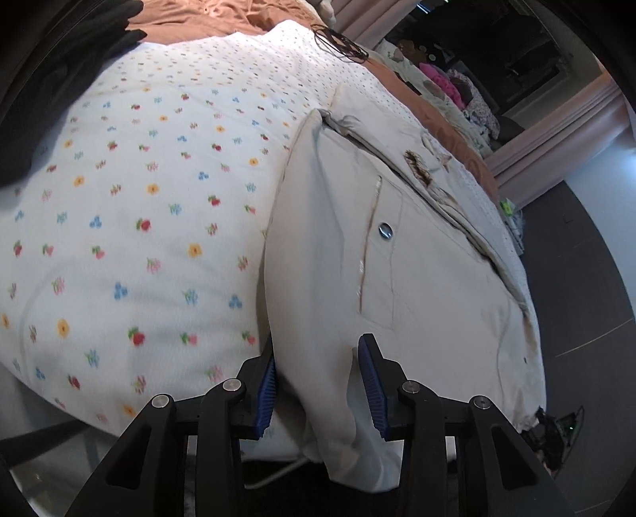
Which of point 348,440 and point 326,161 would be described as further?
point 326,161

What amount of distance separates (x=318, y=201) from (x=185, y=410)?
14.4cm

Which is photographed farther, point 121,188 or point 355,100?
point 355,100

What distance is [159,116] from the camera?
123 mm

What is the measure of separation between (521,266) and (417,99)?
0.805 metres

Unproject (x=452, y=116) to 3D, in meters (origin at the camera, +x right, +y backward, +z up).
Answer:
(0.733, -0.979, 0.876)

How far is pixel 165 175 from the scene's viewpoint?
11.3 cm

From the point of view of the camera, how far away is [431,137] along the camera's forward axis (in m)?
0.676

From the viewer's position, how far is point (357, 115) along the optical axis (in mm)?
338

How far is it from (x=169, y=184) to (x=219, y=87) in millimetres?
153

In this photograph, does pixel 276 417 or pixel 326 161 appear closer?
pixel 276 417

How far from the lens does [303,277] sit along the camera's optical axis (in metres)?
0.118

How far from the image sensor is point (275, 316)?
0.343 feet

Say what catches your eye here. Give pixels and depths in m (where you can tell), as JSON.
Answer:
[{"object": "dark garment", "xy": [60, 79]}, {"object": "large beige jacket", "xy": [417, 269], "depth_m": 0.200}, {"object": "floral bedspread", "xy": [139, 207], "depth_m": 0.097}, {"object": "rust-brown quilt", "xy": [222, 16]}]

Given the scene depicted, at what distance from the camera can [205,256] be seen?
0.365 feet

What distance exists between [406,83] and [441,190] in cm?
67.4

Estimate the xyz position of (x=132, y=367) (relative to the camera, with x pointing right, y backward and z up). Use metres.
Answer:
(-0.076, -0.073, -0.037)

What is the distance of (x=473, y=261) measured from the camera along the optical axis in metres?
0.263
